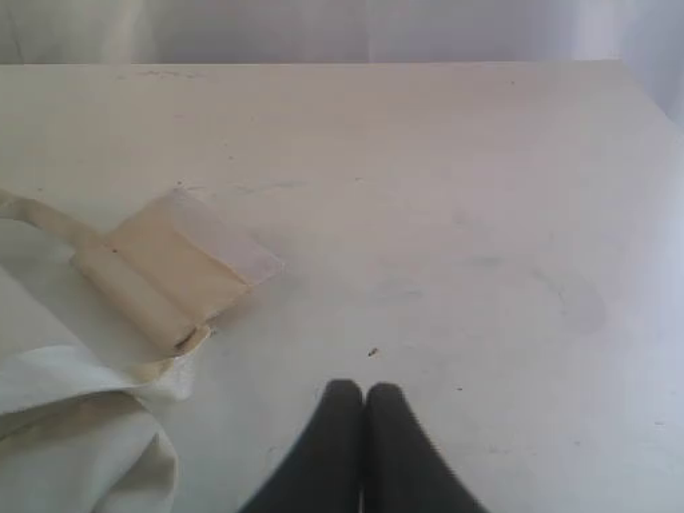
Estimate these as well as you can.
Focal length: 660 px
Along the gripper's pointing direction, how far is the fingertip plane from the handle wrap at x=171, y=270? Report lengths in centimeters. About 25.0 centimetres.
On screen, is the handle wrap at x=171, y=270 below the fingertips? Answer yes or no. No.
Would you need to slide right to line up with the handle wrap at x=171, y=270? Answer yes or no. No.
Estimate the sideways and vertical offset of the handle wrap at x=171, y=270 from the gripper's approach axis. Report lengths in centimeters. 10.7 centimetres left, 6.8 centimetres down.
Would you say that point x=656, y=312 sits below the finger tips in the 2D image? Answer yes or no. No.
